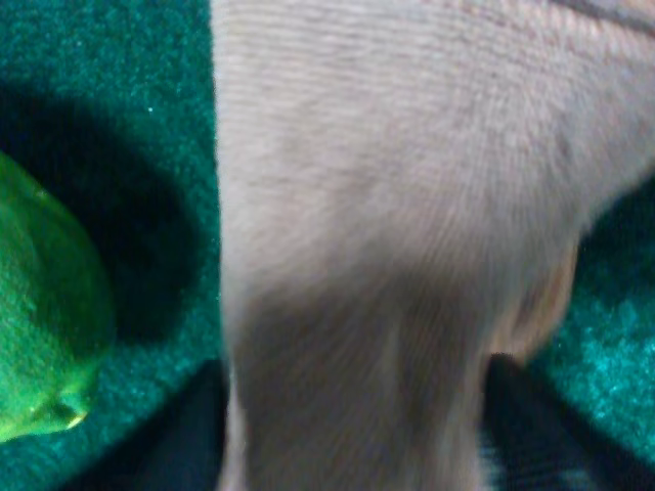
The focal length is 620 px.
The estimated depth of pixel x=277, y=69 from the camera is 5.8 inches.
Looking through the camera, pixel x=386, y=322 is about 6.6 inches away.
Relative to the camera, pixel x=135, y=100 sits at a depth of 6.0 inches.
In this image, the depth of pixel x=47, y=118 is roughly 6.2 inches.
